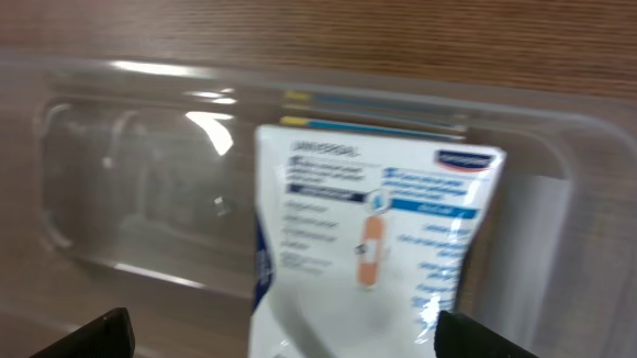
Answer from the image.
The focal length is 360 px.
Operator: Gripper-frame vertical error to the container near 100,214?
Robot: Down by 0.041 metres.
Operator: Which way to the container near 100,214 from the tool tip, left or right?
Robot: Left.
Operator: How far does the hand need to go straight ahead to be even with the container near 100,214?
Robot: About 0.142 metres.
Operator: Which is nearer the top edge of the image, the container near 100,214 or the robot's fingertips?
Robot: The container near 100,214.
